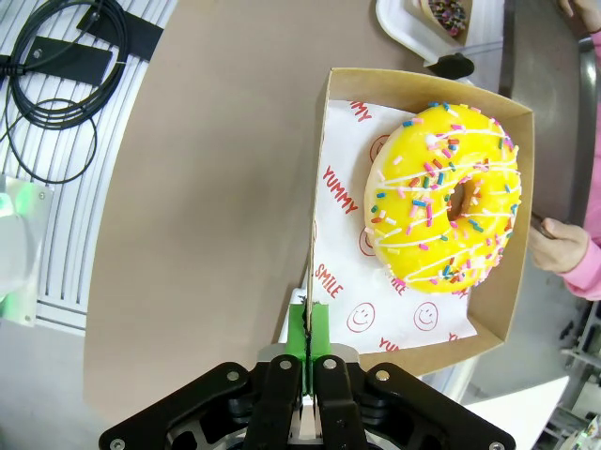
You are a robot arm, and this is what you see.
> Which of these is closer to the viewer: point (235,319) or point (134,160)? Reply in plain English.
Looking at point (235,319) and point (134,160), what sits nearer the lens is point (134,160).
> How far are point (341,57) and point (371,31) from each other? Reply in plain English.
The distance of point (341,57) from point (371,31) is about 7.5 centimeters.
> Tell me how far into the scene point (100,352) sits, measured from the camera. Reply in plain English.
From where the picture was taken, point (100,352) is about 37.0 centimeters away.
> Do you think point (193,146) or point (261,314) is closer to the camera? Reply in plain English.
Between point (193,146) and point (261,314), the lens is nearest to point (193,146).
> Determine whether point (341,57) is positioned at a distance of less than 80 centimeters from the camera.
Yes
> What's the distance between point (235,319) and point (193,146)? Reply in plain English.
The distance separating point (235,319) and point (193,146) is roughly 22.7 centimeters.
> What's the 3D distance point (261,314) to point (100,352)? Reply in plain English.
Measured point to point, point (261,314) and point (100,352) are 22.6 centimeters apart.
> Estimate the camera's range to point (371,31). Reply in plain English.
Along the camera's viewing axis, point (371,31) is 43.7 centimeters out.
